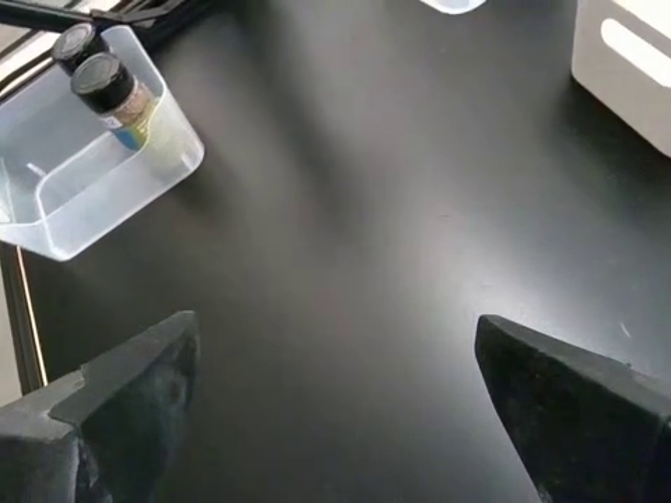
The gripper tips — how far from the dark lid seen at (x=104, y=81), in cm?
Answer: Right now, the dark lid seen at (x=104, y=81) is 32.5 cm from the gripper tips.
